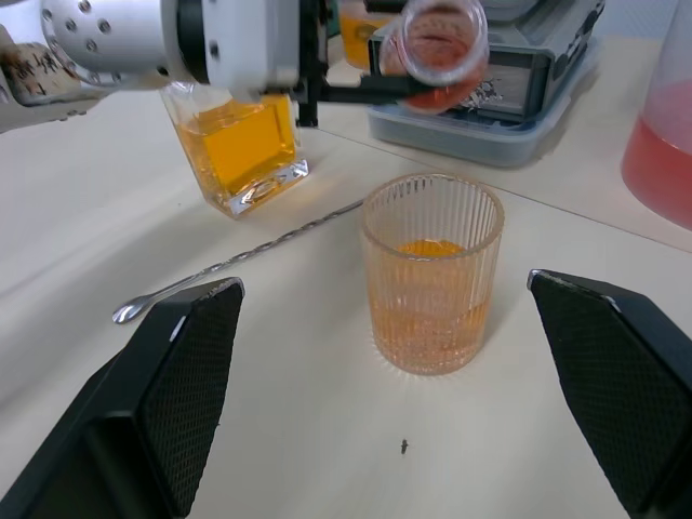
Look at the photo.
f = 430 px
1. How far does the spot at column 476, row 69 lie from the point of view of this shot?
about 223mm
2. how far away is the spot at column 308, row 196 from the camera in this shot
about 381mm
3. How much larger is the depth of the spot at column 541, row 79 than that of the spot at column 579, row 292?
about 260mm
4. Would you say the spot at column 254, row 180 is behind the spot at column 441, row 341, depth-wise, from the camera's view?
yep
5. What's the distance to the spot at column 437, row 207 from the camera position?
about 236mm
